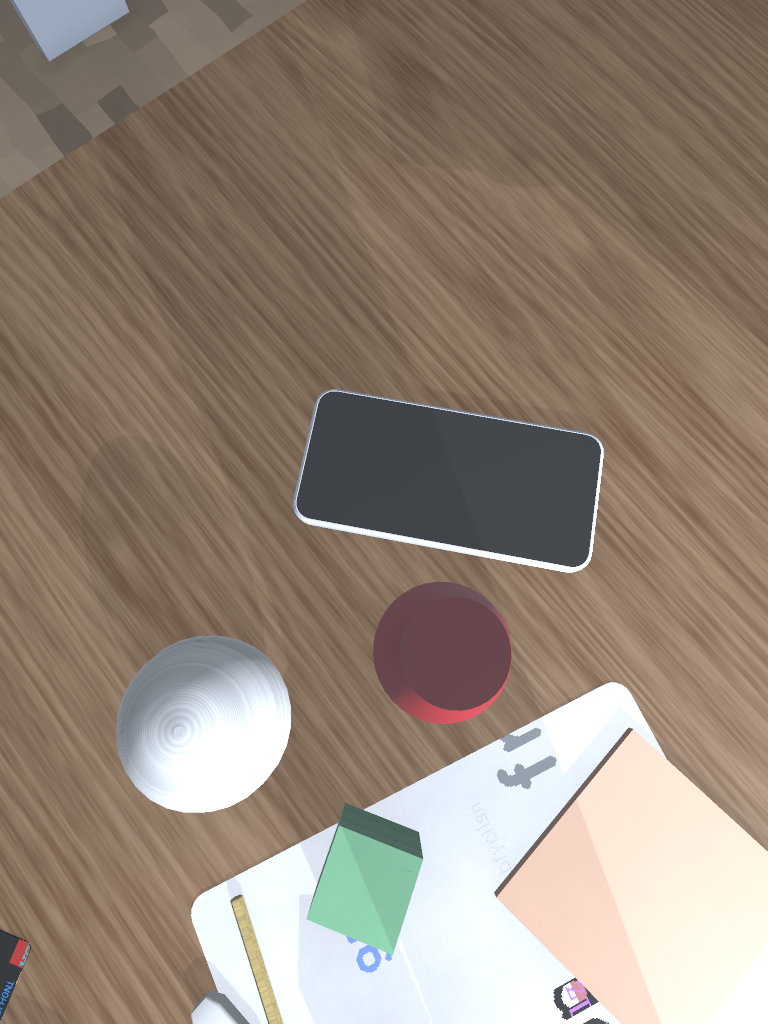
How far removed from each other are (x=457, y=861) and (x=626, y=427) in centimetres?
22.9

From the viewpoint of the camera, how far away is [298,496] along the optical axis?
0.30 m

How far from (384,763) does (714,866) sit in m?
0.15

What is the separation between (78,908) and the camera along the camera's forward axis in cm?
27.4

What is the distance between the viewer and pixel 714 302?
33.6 cm

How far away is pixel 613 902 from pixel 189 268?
1.253 ft

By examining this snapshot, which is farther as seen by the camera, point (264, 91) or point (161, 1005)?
point (264, 91)

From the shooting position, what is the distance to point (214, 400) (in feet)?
1.07

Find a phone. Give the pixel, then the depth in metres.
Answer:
[451,480], 0.306 metres

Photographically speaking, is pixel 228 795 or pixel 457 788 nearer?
pixel 228 795

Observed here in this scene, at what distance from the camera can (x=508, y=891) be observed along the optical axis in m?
0.27

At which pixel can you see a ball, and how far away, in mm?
(203, 724), 224 mm

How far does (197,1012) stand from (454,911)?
117 millimetres

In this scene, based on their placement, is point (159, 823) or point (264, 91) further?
point (264, 91)

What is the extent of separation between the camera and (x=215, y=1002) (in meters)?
0.26

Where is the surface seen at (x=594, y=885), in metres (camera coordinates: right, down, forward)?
(0.093, 0.165, 0.268)

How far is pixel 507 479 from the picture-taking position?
30.6cm

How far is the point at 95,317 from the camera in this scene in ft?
1.10

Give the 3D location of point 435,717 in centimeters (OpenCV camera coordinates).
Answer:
(1.6, 6.6, 19.3)
